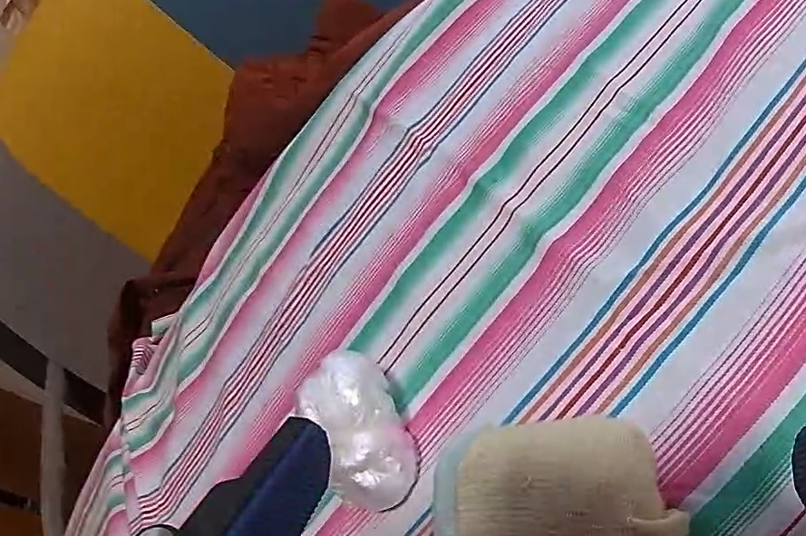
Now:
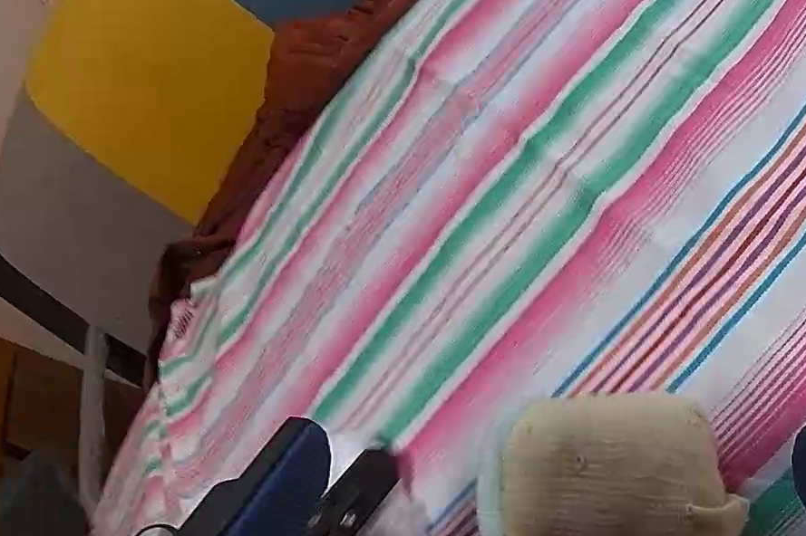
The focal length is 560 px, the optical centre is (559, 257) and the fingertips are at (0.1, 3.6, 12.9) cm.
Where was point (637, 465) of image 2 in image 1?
[582, 485]
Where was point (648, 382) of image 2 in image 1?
[591, 408]
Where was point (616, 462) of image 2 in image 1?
[562, 482]
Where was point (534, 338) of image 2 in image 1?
[484, 369]
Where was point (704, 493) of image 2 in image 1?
[645, 509]
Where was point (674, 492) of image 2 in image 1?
[617, 509]
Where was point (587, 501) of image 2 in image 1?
[538, 518]
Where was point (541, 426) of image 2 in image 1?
[492, 451]
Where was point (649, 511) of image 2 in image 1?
[595, 526]
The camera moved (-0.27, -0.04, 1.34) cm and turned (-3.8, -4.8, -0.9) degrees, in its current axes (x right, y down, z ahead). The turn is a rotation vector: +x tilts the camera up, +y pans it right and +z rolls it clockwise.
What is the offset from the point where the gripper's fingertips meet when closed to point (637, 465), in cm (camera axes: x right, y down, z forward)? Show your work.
Same point in image 1: (582, 485)
Lens distortion: too large to triangulate
Estimated depth ≈ 12.8 cm
Right of the camera ≈ 1.9 cm
Down from the camera ≈ 5.0 cm
From the fingertips = (right, down, depth) - fingertips = (1.9, 5.0, 12.8) - (0.1, 3.6, 12.9) = (1.8, 1.4, -0.1) cm
Between the fingers? maybe
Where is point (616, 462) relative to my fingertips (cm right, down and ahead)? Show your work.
Same point in image 1: (562, 482)
Lens distortion: too large to triangulate
Estimated depth ≈ 13.0 cm
Right of the camera ≈ 1.4 cm
Down from the camera ≈ 5.0 cm
From the fingertips = (right, down, depth) - fingertips = (1.4, 5.0, 13.0) - (0.1, 3.6, 12.9) = (1.3, 1.4, 0.1) cm
Between the fingers? maybe
